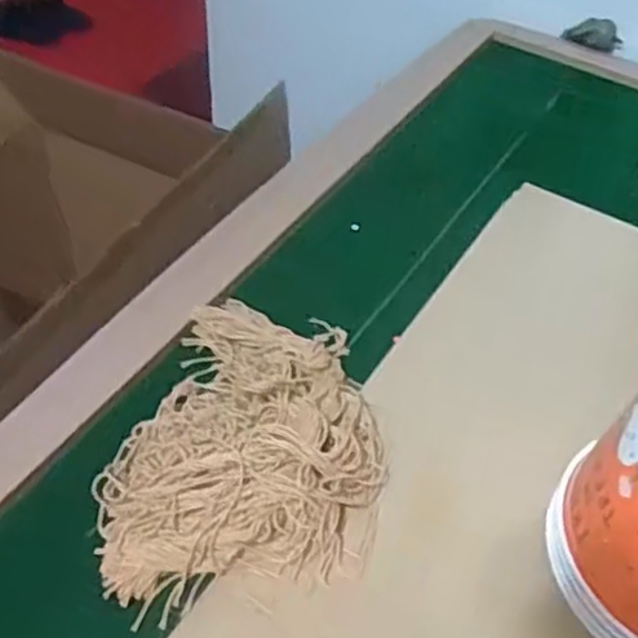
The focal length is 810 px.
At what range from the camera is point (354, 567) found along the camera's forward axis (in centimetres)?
49.3

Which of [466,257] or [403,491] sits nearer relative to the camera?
[403,491]

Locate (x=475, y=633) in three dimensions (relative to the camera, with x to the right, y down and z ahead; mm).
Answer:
(90, 181, 466)

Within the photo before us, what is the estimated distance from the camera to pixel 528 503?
53.7 centimetres

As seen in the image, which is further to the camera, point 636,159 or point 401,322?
point 636,159

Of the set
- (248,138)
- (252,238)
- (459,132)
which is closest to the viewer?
(252,238)

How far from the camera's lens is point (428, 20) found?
4.241 ft

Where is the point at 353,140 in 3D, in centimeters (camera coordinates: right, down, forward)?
(3.4, -17.7, 80.3)

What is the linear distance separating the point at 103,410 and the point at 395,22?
0.951 meters

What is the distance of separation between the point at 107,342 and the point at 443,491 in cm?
26.4

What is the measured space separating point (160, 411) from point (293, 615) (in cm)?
16.8

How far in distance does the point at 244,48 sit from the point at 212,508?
0.964 meters

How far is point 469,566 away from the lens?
497 mm

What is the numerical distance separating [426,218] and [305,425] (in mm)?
323

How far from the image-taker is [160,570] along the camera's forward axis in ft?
1.596

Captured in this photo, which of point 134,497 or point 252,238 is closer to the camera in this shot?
point 134,497

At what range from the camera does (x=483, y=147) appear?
2.690 ft

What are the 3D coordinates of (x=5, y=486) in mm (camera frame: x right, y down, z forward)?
(-200, 107, 519)

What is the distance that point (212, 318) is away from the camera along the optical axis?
0.617 m

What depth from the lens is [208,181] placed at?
929 mm

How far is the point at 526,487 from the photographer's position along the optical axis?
0.549m

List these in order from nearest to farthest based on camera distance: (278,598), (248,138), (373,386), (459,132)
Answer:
(278,598), (373,386), (459,132), (248,138)

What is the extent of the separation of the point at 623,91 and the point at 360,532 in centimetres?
58.2
